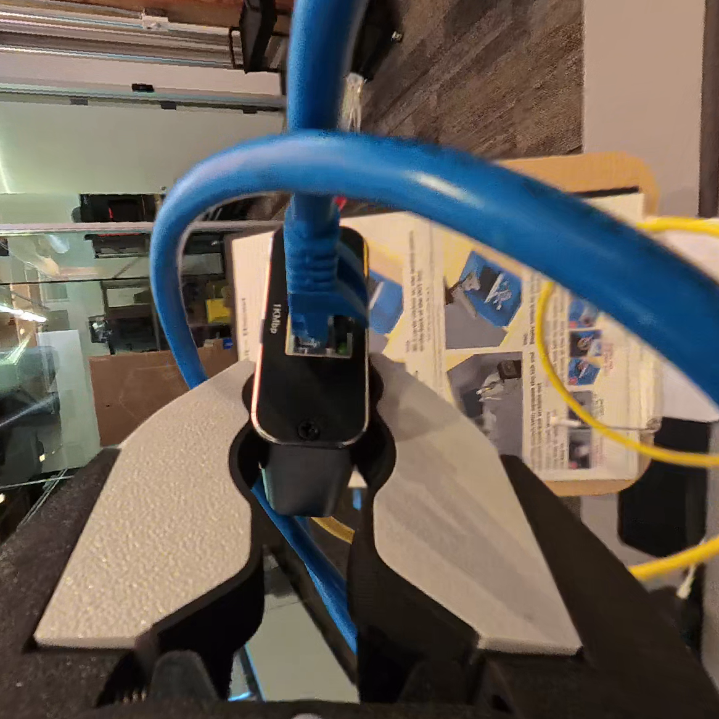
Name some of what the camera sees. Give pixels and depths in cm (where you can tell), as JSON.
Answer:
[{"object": "thin yellow cord", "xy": [589, 425]}, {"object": "instruction sheet", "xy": [493, 318], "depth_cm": 52.3}]

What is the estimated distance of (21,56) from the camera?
11.087 ft

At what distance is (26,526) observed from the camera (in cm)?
7.0

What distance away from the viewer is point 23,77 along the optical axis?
334.8cm

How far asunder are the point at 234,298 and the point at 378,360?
488mm

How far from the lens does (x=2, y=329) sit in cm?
423.8

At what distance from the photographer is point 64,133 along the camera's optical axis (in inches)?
147.44

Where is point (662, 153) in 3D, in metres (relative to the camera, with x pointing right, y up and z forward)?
(0.353, 0.238, 0.655)

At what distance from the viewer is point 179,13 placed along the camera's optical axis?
102.92 inches

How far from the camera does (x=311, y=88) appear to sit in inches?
2.53

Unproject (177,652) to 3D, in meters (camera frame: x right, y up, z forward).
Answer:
(-0.023, -0.037, 0.056)

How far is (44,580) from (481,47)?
2.33 m

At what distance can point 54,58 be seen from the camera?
11.404ft
